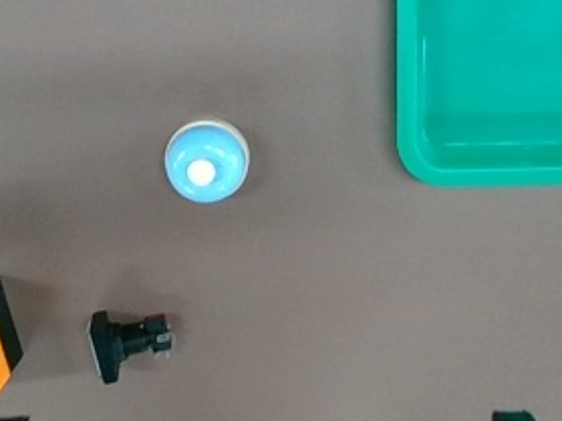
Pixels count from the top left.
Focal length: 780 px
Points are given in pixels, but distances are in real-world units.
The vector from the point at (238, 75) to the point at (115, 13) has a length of 10.3 cm.
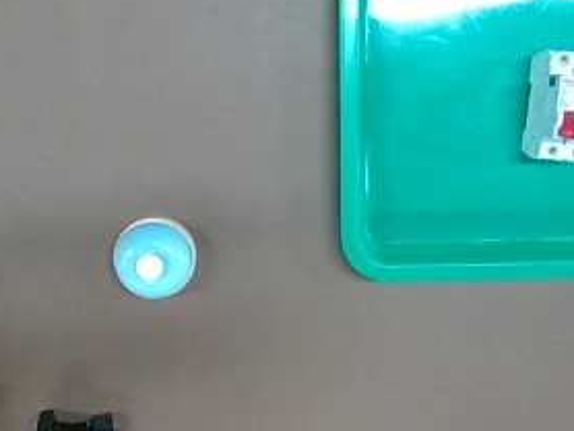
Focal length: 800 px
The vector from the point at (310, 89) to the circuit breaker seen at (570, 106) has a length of 18.8 cm.
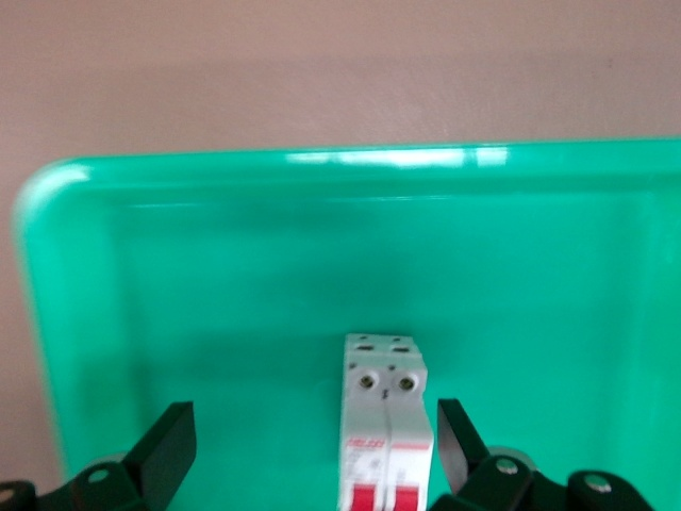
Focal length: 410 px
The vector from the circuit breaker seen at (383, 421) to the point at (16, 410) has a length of 21.7 cm.
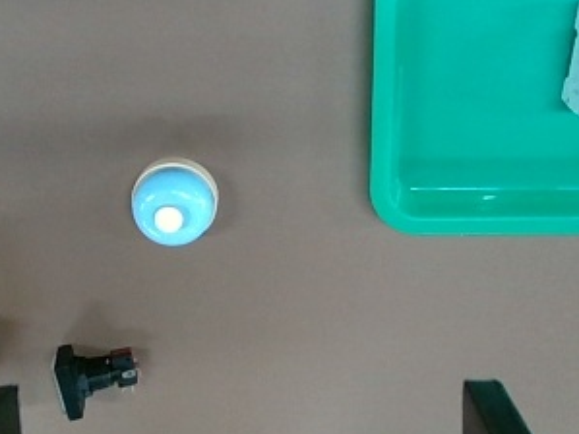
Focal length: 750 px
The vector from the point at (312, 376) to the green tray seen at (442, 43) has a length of 29.3 cm.
